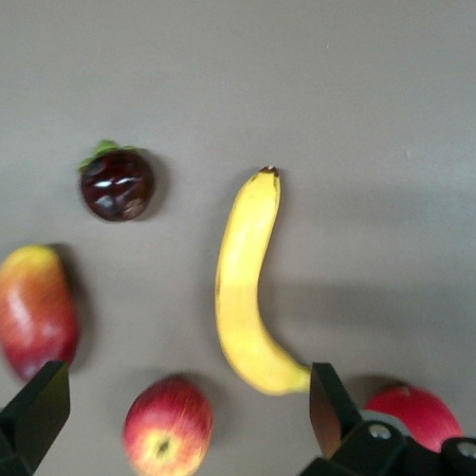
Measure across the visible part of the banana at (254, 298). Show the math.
Actual span ≈ 16.5 cm
Edges: (238, 192), (270, 394)
Span in the image = sqrt((270 - 238)^2 + (394 - 192)^2) = 205 px
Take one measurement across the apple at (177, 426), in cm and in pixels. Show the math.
Actual span ≈ 6.9 cm
Edges: (124, 426), (212, 426)
Span in the image = 212 - 124 = 88 px
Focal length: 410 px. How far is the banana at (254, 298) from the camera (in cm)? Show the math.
Depth = focal length * actual span / span in the image = 410 * 16.5 / 205 = 33.0 cm
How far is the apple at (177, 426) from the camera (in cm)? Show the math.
Depth = focal length * actual span / span in the image = 410 * 6.9 / 88 = 32.1 cm
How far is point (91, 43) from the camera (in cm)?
35.0
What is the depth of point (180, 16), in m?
0.339
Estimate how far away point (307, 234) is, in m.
0.344
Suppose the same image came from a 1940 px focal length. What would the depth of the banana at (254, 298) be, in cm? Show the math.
Depth = focal length * actual span / span in the image = 1940 * 16.5 / 205 = 156.1 cm
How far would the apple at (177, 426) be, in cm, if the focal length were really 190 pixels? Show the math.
Depth = focal length * actual span / span in the image = 190 * 6.9 / 88 = 14.9 cm
